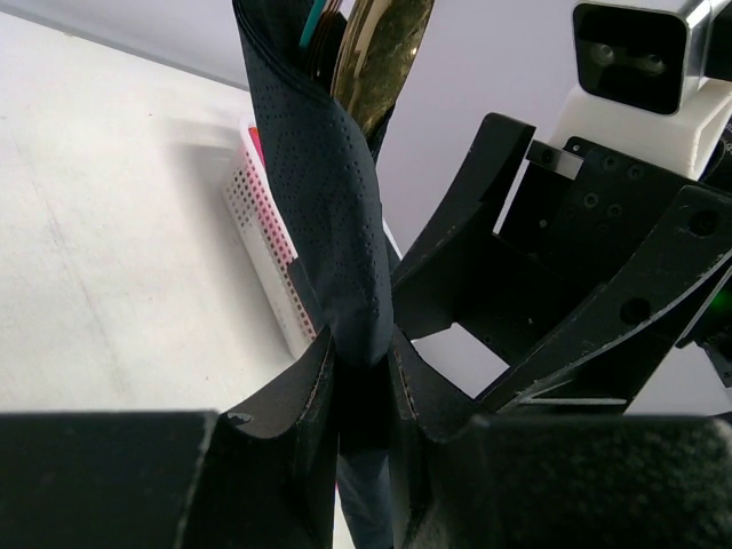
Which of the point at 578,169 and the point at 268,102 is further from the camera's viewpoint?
the point at 578,169

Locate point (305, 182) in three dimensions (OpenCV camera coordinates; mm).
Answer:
(-12, -19, 86)

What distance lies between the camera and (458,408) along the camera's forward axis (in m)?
0.080

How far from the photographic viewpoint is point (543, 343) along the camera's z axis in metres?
0.151

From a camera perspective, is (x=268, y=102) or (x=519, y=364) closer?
(x=268, y=102)

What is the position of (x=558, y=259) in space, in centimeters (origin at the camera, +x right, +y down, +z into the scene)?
(8.0, -0.9, 18.8)

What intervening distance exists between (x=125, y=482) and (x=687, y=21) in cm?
18.5

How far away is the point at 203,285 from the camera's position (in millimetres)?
522

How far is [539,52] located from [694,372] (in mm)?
548

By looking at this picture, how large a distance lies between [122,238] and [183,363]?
0.145 meters

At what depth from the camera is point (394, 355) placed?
113 millimetres

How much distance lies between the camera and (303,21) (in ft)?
0.252

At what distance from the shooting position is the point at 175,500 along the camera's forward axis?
0.030m

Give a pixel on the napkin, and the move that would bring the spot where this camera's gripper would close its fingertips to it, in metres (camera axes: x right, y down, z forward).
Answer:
[332,195], offset (-0.005, -0.034, -0.064)

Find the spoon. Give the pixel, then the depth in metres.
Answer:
(383, 46), 0.082 metres

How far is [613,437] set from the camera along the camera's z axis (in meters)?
0.033

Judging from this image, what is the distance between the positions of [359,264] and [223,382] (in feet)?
1.436

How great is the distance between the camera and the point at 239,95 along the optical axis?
770mm

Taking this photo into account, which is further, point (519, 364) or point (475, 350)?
point (475, 350)

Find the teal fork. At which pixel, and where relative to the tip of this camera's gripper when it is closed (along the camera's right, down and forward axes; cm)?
[311,21], offset (-0.8, -6.2, -7.3)
